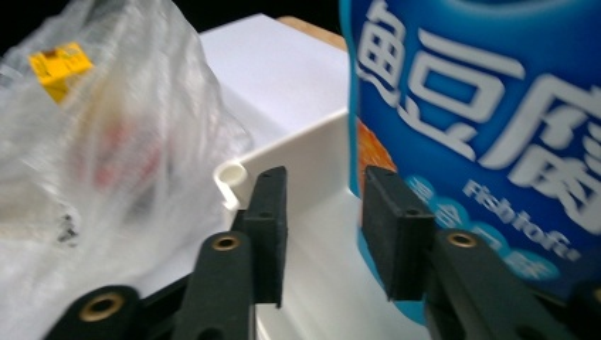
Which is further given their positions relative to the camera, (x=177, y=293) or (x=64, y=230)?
(x=64, y=230)

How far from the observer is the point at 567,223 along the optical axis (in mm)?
93

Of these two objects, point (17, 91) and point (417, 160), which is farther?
point (17, 91)

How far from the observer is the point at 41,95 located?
1.016ft

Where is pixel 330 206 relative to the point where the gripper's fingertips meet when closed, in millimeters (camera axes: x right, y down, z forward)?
(18, 21, 148)

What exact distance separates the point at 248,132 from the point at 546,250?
28.7 centimetres

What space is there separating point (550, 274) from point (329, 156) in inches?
5.94

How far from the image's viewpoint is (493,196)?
4.29 inches

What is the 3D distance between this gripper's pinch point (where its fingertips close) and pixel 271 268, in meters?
0.04

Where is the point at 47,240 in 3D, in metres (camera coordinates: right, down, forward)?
(-0.151, 0.041, 0.183)

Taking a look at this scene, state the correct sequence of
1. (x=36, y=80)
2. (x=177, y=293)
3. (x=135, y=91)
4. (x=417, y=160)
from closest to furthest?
1. (x=177, y=293)
2. (x=417, y=160)
3. (x=135, y=91)
4. (x=36, y=80)

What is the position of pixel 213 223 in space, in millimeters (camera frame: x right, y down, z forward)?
(-71, 43, 254)

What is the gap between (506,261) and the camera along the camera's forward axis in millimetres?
114

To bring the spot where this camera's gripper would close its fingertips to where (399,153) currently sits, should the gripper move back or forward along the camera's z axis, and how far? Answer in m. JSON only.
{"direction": "forward", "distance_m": 0.028}

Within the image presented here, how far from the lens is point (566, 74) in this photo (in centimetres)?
8.3

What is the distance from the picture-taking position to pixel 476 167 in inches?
4.37

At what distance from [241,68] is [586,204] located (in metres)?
0.43

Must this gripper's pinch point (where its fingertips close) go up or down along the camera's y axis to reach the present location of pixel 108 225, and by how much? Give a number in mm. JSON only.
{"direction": "down", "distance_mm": 20}

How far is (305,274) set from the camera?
0.724 feet

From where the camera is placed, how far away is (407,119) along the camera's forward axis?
130 mm

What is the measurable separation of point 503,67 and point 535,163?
3.2 centimetres

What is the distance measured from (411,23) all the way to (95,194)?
175 mm

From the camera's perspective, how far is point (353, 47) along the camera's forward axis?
0.529 ft

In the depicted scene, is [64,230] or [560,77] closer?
[560,77]

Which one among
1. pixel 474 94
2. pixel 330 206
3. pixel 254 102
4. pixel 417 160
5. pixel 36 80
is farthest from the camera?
pixel 254 102

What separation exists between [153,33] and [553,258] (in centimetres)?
23.9

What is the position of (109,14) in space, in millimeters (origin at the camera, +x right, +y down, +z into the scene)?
(-182, -150, 294)
